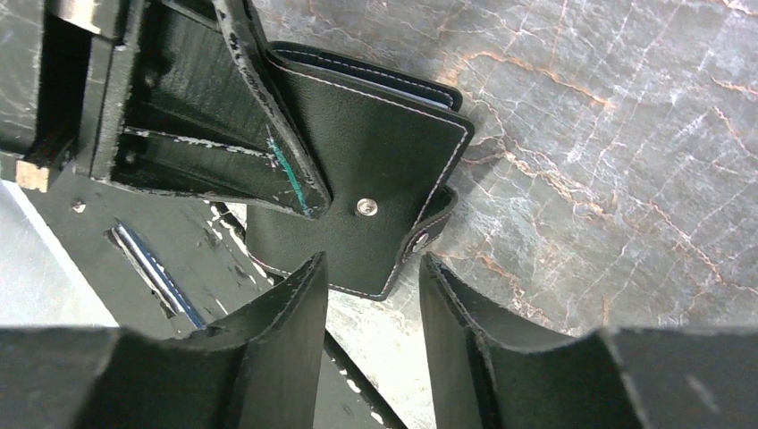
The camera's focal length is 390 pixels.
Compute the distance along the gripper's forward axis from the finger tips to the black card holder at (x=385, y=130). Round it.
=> 3 cm
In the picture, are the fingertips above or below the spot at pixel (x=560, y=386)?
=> above
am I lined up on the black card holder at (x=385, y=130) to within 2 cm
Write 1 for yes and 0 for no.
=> 0
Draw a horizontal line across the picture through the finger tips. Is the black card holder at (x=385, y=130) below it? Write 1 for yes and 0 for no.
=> 0
